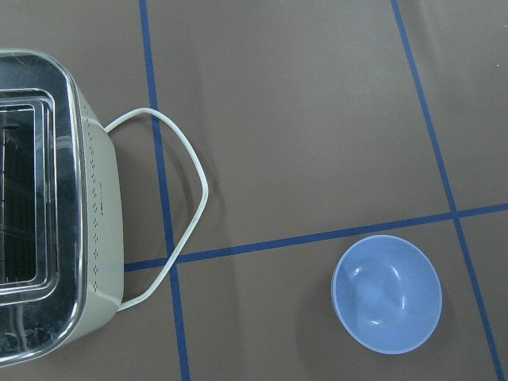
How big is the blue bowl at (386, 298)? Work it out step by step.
True span ≈ 13.5 cm
Opposite edges: (349, 332), (425, 256)
Span in pixels = √((425 − 349)² + (332 − 256)²) = 107 px
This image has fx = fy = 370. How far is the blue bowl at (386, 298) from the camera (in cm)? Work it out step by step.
Depth = focal length × true span / span in pixels = 370 × 13.5 / 107 = 46.7 cm
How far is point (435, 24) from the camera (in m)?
0.602
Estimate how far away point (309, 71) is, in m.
0.550
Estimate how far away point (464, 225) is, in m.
0.530
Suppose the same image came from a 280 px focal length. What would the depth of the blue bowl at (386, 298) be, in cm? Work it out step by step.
Depth = focal length × true span / span in pixels = 280 × 13.5 / 107 = 35.3 cm
